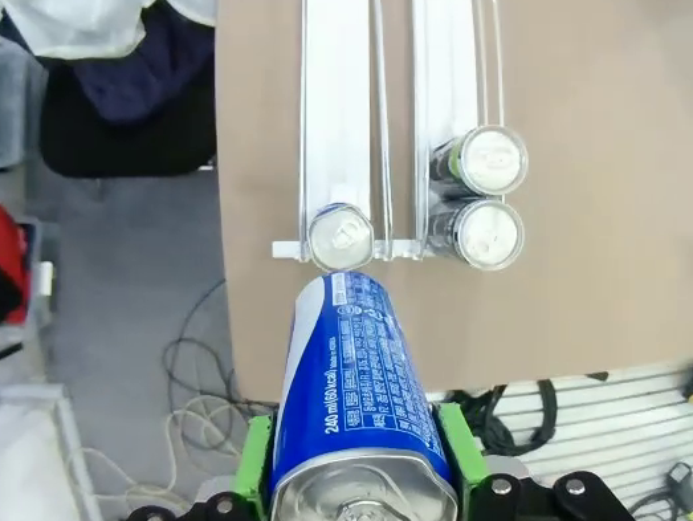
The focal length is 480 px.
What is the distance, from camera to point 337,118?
0.484m

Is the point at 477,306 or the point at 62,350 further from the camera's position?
the point at 62,350

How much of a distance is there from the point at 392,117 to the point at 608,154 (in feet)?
0.859

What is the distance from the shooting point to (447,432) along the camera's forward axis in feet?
0.401

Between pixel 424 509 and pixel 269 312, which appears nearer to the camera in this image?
pixel 424 509

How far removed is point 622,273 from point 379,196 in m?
0.311

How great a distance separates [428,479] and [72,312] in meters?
1.609

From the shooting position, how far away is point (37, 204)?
1.377 metres

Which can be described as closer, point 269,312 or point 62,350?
point 269,312

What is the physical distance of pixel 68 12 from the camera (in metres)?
0.761

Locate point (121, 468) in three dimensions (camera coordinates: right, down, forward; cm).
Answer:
(-80.6, 72.4, 146.0)

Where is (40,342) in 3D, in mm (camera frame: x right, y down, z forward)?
(-1066, 264, 1416)

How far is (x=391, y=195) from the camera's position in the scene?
49.8 centimetres

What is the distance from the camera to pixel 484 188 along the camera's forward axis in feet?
1.164

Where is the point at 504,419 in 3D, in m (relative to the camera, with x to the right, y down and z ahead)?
(0.244, 0.241, 0.680)

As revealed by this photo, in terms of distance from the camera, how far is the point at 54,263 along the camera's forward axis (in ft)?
4.575

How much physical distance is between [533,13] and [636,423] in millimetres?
664

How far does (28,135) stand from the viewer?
1.291 meters

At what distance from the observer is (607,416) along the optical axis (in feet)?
2.244

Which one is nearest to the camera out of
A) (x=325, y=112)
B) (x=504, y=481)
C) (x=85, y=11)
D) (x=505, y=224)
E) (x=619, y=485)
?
(x=504, y=481)

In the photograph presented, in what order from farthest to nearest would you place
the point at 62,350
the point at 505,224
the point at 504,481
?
1. the point at 62,350
2. the point at 505,224
3. the point at 504,481

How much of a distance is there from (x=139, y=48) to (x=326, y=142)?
694 millimetres

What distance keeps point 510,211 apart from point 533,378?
26.2 centimetres
